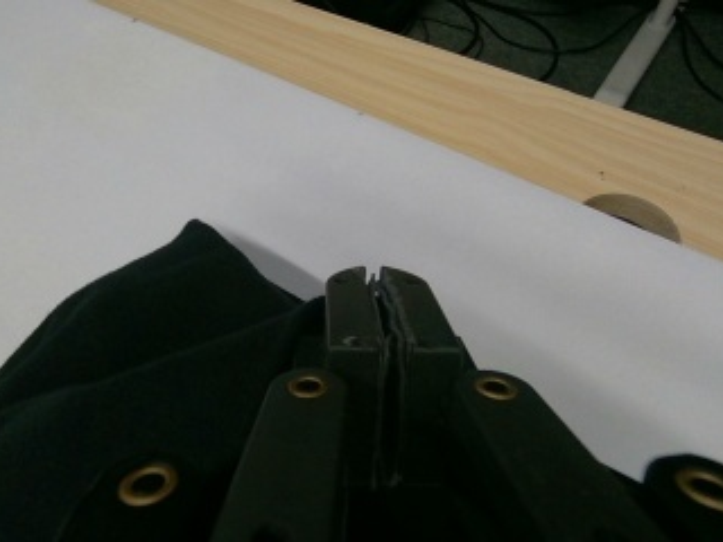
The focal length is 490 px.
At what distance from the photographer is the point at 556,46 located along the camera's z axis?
1365mm

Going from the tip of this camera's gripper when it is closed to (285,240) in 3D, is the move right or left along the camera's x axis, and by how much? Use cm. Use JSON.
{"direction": "left", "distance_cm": 3.7}

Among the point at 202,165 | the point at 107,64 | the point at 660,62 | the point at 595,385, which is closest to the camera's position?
the point at 595,385

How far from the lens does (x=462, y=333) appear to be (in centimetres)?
20.7

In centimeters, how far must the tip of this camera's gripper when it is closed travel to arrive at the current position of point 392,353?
3.0

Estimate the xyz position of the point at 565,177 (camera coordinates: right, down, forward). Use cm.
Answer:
(11.1, -5.1, 27.7)

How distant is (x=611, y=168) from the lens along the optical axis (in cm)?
27.8

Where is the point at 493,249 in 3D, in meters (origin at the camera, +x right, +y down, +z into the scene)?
(0.059, -0.010, 0.228)

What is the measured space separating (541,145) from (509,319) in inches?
5.07

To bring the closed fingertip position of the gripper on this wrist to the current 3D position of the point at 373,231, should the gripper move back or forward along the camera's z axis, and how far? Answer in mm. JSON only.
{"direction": "forward", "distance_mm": 124}

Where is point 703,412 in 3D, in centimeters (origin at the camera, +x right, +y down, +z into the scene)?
(12.4, 5.1, 18.7)

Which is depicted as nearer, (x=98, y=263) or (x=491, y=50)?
(x=98, y=263)

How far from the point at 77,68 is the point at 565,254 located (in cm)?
32.7

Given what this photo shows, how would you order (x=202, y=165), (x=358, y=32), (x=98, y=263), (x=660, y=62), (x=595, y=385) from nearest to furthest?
(x=595, y=385), (x=98, y=263), (x=202, y=165), (x=358, y=32), (x=660, y=62)

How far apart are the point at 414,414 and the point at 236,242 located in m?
0.177

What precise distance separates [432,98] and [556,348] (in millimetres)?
183

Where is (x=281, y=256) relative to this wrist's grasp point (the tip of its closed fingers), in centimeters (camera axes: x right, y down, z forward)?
(-3.8, -1.3, 11.9)

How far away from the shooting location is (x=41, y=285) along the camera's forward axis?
23.0 cm

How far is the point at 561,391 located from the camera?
0.193m

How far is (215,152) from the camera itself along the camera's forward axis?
27.0 cm

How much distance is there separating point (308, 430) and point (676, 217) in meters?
0.262

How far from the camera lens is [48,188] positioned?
264mm

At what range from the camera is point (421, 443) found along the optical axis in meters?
0.080

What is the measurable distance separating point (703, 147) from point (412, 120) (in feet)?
0.522

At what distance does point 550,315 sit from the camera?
0.689 ft

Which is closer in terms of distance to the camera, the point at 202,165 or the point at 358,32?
the point at 202,165

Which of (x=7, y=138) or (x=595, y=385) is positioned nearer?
(x=595, y=385)
